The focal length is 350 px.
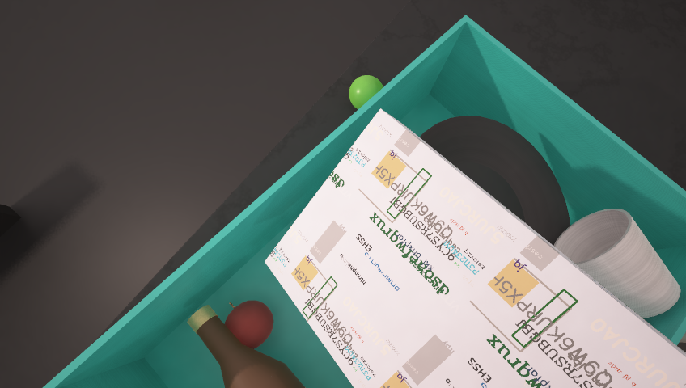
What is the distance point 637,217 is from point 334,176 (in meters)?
0.41

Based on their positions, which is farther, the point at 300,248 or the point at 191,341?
the point at 191,341

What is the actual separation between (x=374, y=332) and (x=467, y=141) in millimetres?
261

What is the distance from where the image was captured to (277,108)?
1528 millimetres

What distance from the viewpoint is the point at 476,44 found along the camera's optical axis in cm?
45.7

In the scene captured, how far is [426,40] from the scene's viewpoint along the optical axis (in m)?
0.64

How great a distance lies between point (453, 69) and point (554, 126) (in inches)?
6.31

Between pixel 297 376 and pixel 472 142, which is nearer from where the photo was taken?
pixel 472 142

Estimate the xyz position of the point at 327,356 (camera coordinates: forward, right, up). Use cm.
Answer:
(48.4, -2.2, -22.4)

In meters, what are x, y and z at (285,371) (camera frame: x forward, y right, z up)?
(0.399, -0.065, -0.201)

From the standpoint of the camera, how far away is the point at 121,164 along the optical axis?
1.43m

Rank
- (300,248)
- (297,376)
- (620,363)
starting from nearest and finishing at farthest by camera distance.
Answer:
(620,363) → (300,248) → (297,376)

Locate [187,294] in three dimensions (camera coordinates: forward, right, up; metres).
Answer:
(0.408, -0.180, -0.116)

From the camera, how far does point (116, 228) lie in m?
1.36

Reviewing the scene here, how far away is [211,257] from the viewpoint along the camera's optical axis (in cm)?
37.4

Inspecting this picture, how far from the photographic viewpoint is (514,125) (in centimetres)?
50.8

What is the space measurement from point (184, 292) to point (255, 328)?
3.83 inches

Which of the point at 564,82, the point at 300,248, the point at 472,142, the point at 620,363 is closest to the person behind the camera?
the point at 620,363

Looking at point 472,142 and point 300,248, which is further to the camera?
point 472,142

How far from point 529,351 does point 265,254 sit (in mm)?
366

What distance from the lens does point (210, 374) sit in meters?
0.47

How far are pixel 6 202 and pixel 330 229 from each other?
1647 millimetres

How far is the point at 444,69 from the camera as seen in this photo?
0.54 m
